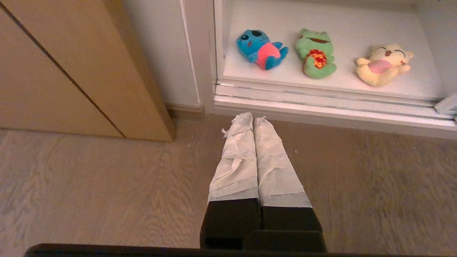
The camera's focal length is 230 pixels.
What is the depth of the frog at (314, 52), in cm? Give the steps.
Actual size ≈ 11.8 cm
Endpoints: (301, 57), (333, 47)
Size in pixels = √((333 − 301)² + (57 − 47)²) = 34 px
Distance from the camera = focal length × actual size / size in pixels = 230 × 11.8 / 34 = 79.8 cm
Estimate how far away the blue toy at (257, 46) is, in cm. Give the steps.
Actual size ≈ 16.9 cm
Endpoints: (239, 36), (281, 61)
Size in pixels = √((281 − 239)² + (61 − 36)²) = 49 px
Distance from the camera = focal length × actual size / size in pixels = 230 × 16.9 / 49 = 79.3 cm
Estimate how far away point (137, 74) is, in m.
0.455
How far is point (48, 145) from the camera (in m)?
0.783
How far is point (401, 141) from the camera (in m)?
0.823
